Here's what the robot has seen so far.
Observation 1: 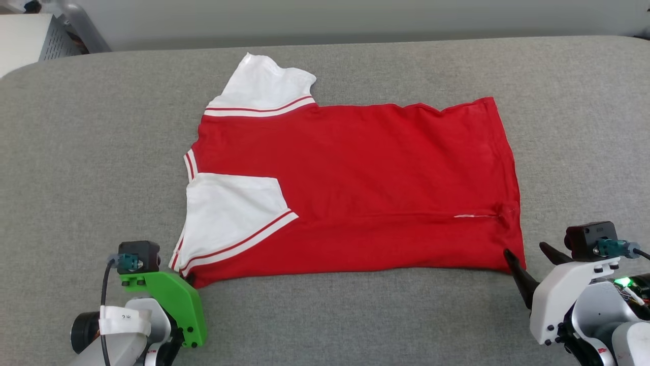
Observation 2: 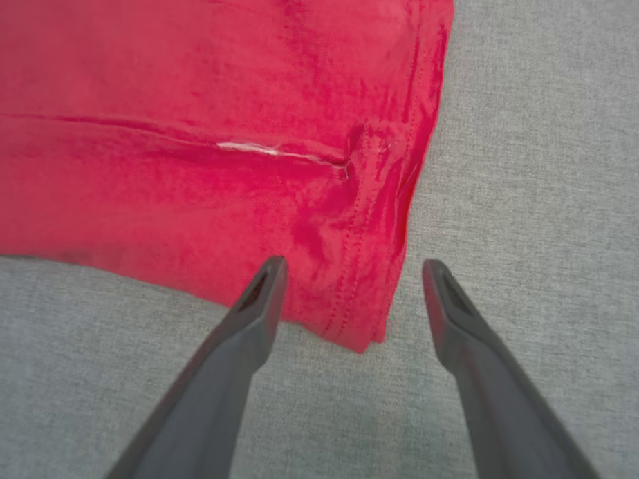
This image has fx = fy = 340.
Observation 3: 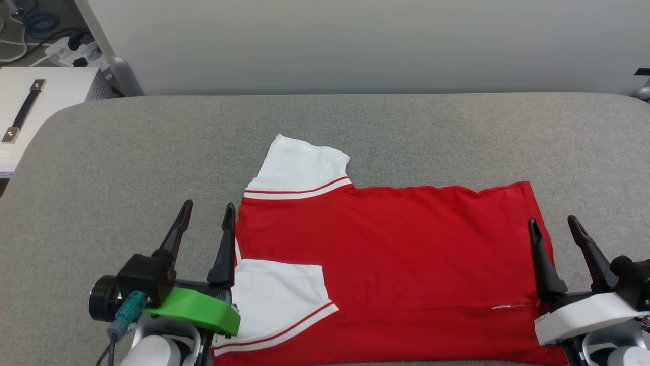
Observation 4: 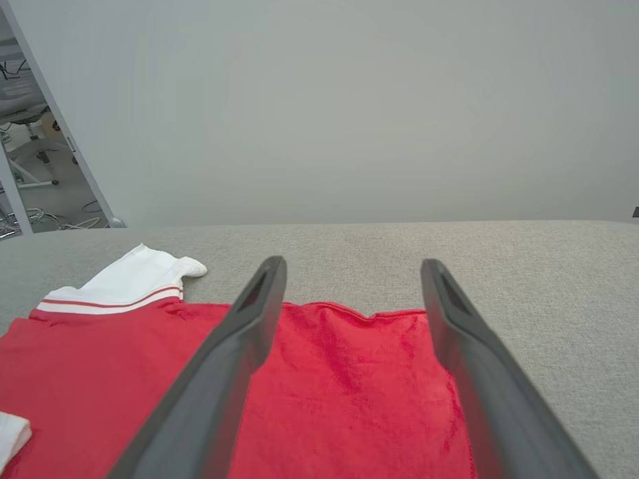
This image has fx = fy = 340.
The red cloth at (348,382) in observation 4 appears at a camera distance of 24.7 centimeters.
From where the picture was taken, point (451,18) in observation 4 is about 47.4 centimeters away.
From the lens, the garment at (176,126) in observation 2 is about 16.9 centimeters away.
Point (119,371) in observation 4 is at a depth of 28.8 centimeters.
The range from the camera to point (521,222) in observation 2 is 14.3 centimeters.
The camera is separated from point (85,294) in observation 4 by 38.3 centimeters.
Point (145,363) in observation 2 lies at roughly 14.9 centimeters from the camera.
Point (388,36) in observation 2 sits 17.3 centimeters from the camera.
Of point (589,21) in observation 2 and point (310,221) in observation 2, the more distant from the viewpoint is point (589,21) in observation 2.
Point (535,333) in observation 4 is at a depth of 26.3 centimeters.
